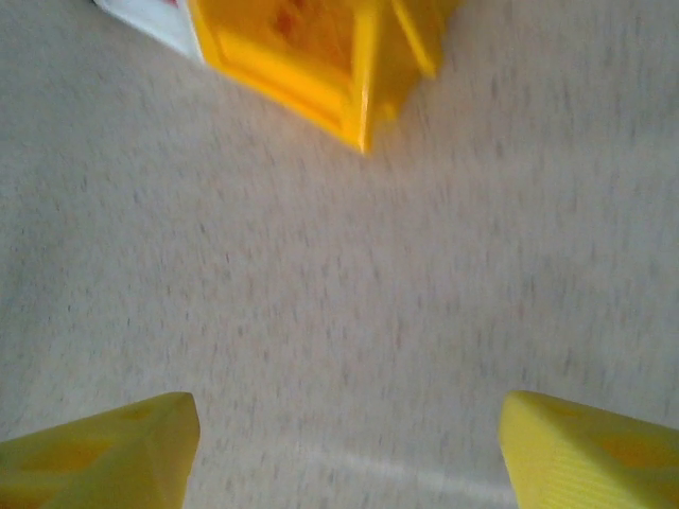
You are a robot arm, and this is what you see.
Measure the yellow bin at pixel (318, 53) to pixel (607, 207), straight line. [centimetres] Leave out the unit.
15.6
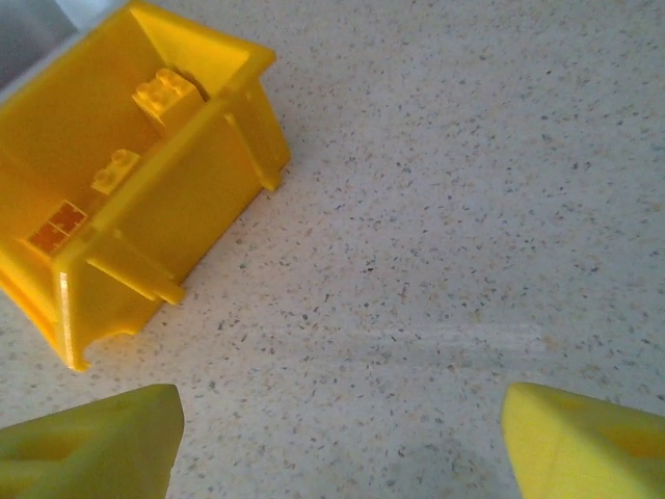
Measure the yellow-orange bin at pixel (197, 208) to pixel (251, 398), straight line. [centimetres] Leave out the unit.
10.1
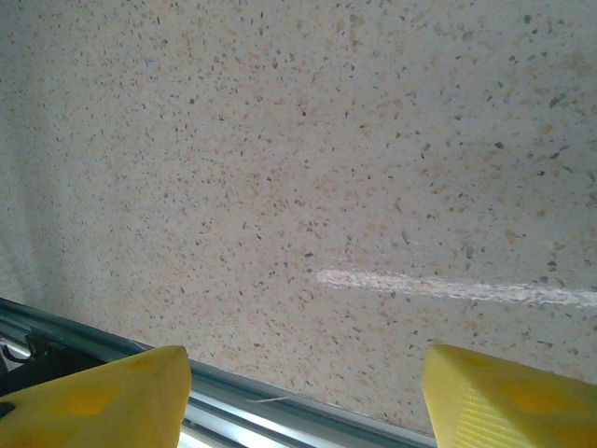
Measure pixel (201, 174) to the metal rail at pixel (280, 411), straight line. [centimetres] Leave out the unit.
17.1
